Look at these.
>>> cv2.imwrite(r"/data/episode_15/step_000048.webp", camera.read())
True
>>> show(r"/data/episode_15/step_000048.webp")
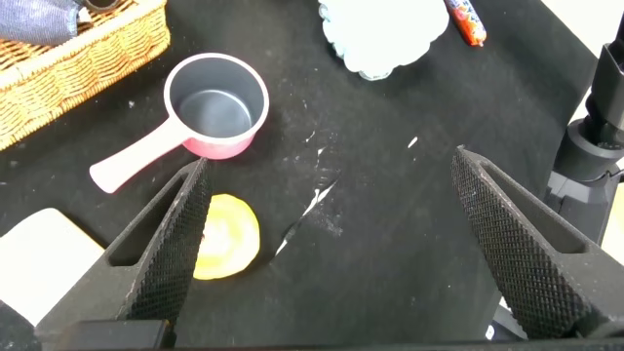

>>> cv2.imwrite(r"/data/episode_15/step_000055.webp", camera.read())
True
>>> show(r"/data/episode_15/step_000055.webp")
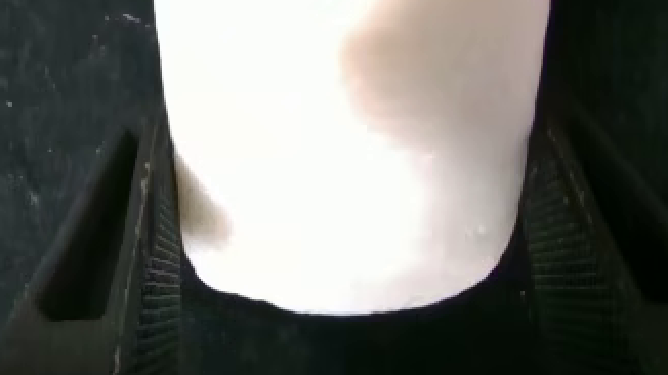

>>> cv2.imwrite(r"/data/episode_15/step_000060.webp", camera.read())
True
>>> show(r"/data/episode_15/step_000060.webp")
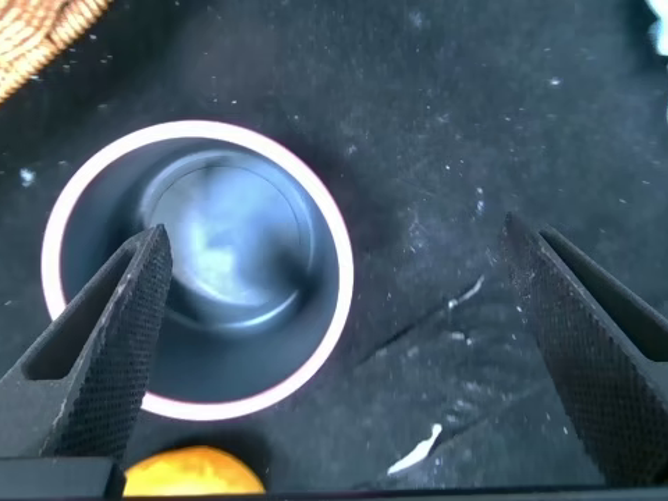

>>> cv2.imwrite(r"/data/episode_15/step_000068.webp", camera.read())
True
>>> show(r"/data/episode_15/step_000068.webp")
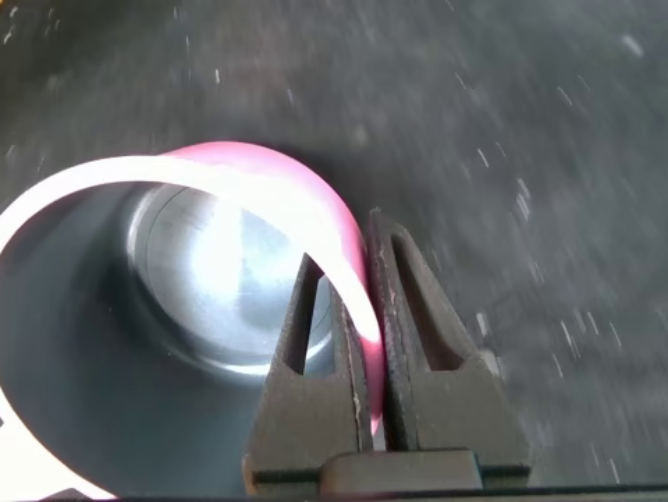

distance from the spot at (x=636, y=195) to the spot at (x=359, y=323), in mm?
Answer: 126
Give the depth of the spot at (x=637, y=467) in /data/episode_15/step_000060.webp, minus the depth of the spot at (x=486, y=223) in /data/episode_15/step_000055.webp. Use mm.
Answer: -39
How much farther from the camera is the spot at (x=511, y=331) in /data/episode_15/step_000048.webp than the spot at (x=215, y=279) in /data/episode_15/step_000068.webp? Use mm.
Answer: 264
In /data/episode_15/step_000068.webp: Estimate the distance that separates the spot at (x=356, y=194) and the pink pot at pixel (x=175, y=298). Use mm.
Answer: 65
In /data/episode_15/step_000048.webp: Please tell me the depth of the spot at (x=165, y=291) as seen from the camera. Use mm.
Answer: 80
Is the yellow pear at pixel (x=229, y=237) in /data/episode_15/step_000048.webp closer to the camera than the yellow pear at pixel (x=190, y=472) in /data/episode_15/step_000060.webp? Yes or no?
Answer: No.
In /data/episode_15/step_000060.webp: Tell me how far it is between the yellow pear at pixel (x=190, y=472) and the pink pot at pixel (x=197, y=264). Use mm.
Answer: 80
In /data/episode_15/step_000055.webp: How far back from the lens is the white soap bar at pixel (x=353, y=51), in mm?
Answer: 97
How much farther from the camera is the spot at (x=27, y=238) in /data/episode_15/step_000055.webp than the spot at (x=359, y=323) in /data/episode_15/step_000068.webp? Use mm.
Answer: 64
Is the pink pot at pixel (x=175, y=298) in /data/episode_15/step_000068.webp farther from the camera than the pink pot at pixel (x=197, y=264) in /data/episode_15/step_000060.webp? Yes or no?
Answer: No.
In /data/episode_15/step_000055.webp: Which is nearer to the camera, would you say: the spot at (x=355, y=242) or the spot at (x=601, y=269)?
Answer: spot at (x=601, y=269)
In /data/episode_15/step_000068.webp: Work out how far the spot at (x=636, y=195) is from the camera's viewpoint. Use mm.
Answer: 147
